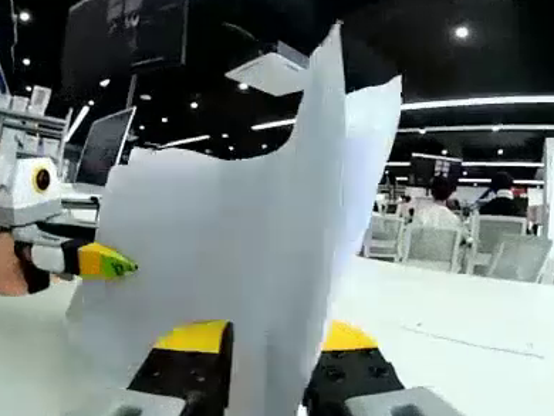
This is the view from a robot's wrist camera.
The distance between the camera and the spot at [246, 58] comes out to 3.13 meters.
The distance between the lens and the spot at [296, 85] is 3.55 meters.
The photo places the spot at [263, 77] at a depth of 3.41 meters.
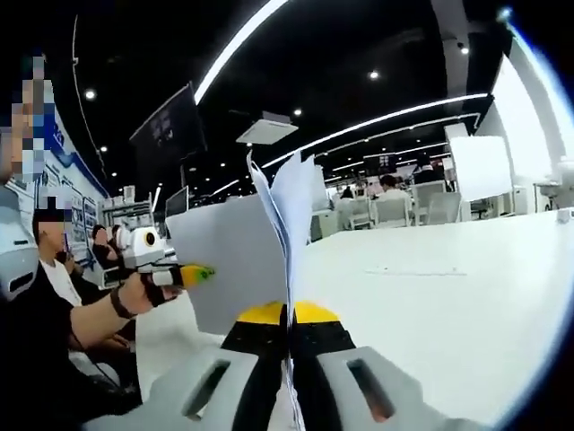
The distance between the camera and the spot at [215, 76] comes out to 1.54 meters.
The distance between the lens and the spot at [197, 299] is 0.27 meters.
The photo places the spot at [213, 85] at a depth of 2.08 meters.
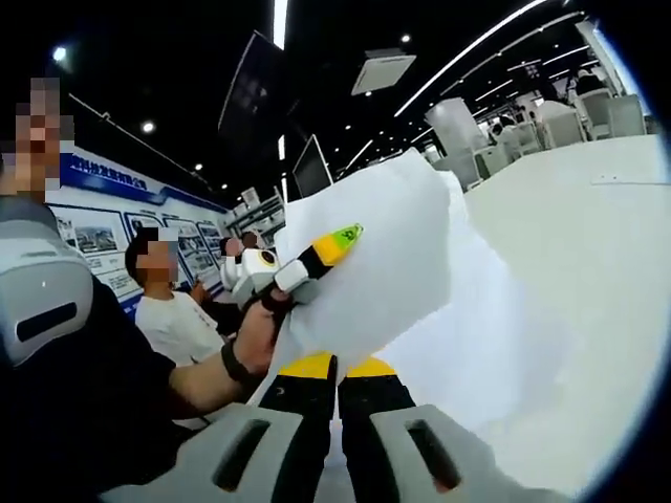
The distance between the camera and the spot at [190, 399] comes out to 0.23 meters.
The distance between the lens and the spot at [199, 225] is 3.17 meters.
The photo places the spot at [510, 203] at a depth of 0.34 meters.
